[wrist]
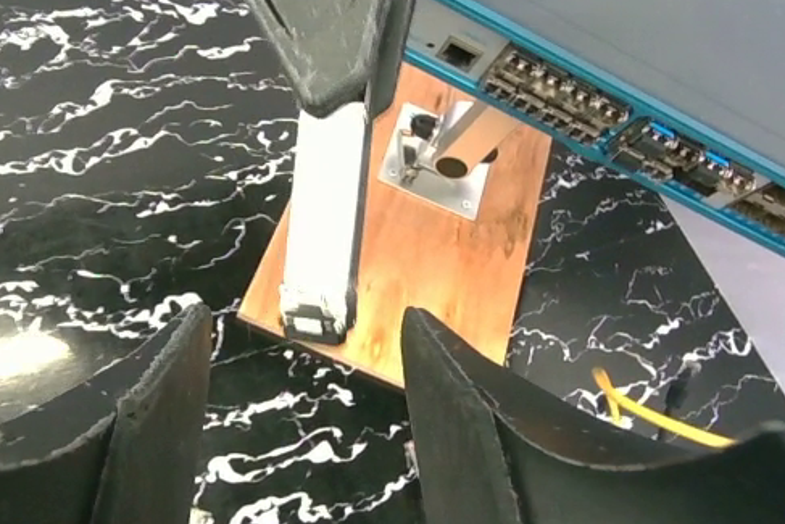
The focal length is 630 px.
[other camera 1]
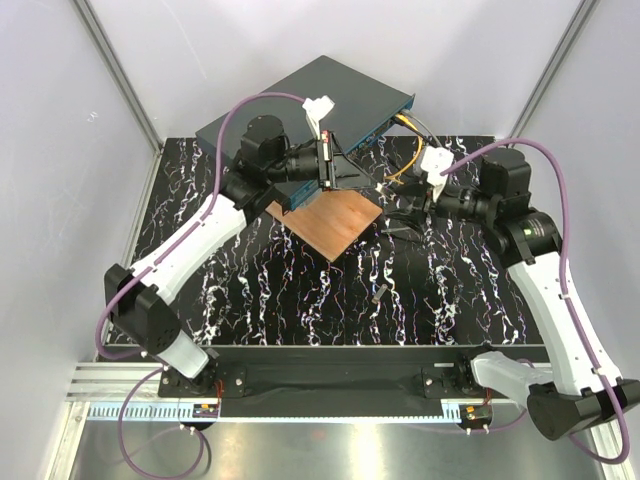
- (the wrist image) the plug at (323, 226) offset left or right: right: 0.4 cm
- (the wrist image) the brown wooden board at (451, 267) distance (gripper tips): 43.4 cm
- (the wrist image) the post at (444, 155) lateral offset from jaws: right: 11.3 cm
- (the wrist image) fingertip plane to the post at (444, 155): 31.5 cm
